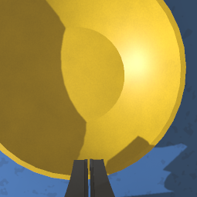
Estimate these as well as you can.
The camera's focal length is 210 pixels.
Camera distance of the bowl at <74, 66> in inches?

5.8 inches

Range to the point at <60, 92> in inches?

5.8 inches

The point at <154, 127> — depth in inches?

5.1 inches

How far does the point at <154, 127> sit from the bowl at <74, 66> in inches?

2.6 inches

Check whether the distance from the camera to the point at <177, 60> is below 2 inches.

no

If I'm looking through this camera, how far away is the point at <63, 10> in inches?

5.4 inches

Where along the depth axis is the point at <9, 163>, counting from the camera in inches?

6.0 inches

